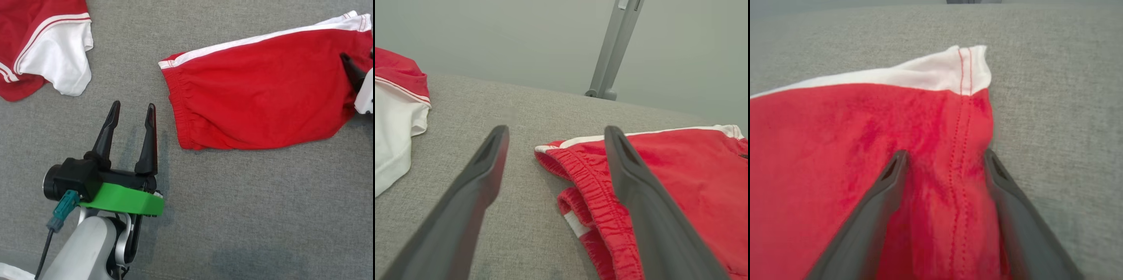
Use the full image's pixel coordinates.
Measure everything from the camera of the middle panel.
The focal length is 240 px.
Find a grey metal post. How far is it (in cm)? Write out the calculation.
Location: (623, 25)
Opposite edges: (609, 18), (634, 26)
Apparent size = √((634 − 609)² + (26 − 18)²) = 26 px
Physical size ≈ 6.9 cm
Distance = focal length × physical size ÷ apparent size = 240 × 6.9 ÷ 26 = 63.7 cm
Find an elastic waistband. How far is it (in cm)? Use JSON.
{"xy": [588, 182], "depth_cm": 17.6}
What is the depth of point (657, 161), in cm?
24.3
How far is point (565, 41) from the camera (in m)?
0.631
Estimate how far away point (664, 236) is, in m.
0.062
